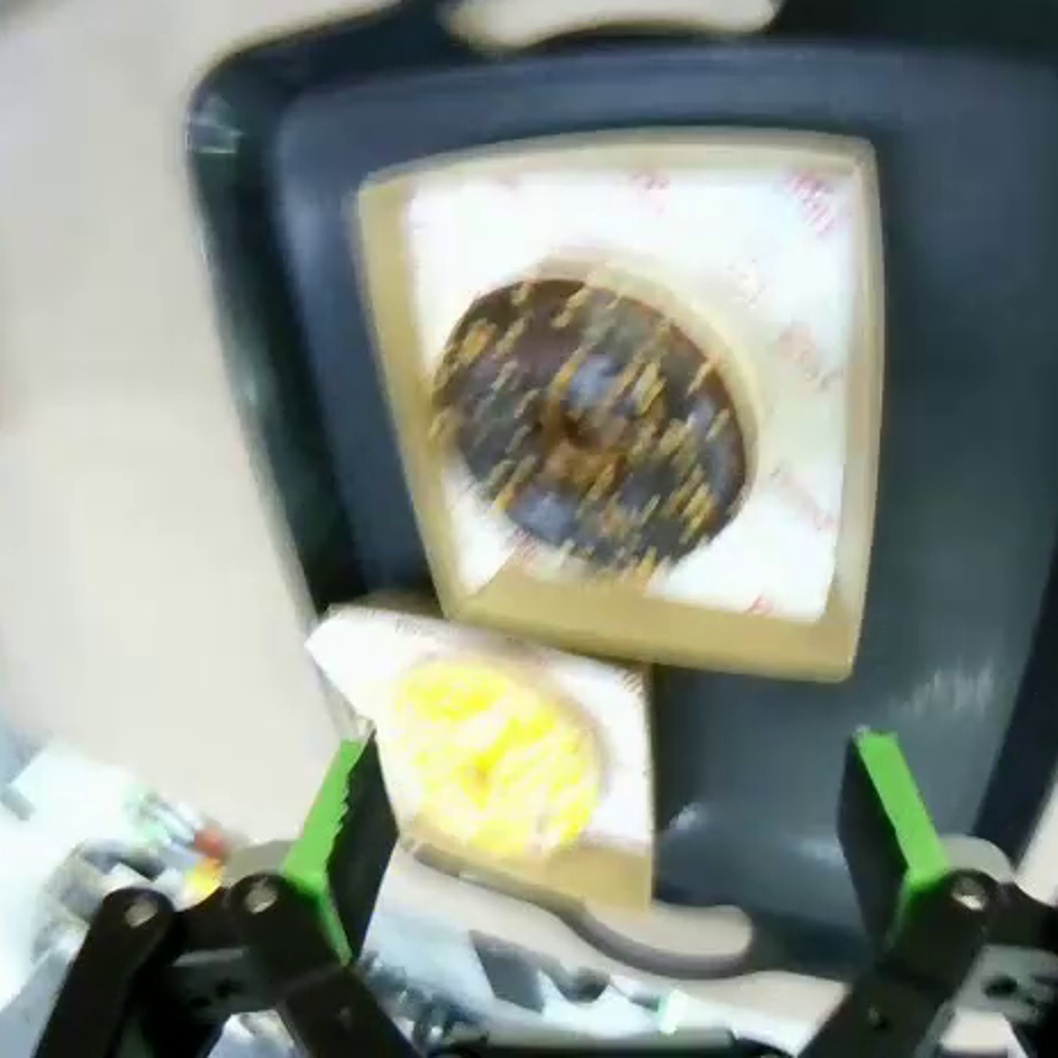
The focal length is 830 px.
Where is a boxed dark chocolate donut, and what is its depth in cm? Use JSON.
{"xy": [624, 321], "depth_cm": 19.9}
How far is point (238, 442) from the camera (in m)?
0.329
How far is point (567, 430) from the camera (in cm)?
21.9
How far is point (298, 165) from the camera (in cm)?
24.6
